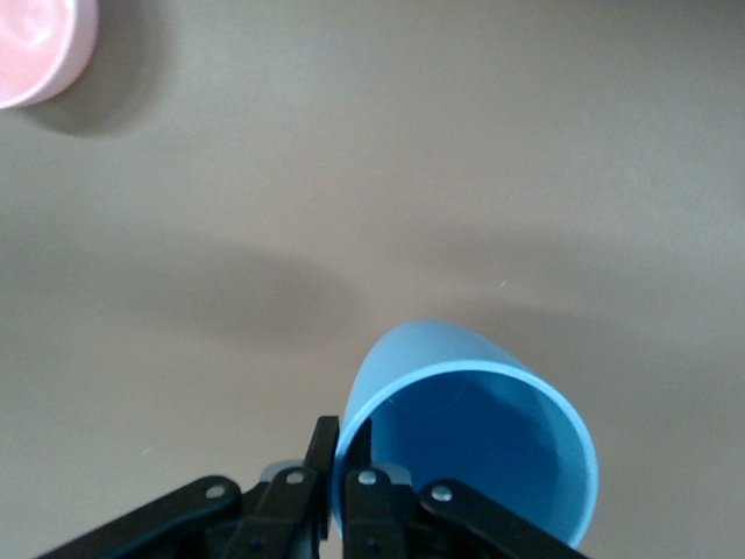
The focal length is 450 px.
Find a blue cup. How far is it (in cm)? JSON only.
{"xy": [456, 408], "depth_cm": 22.5}
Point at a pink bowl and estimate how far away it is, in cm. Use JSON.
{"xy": [48, 35], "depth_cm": 29.1}
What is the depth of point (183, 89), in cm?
30.9
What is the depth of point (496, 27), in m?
0.293
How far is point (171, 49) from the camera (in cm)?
30.2
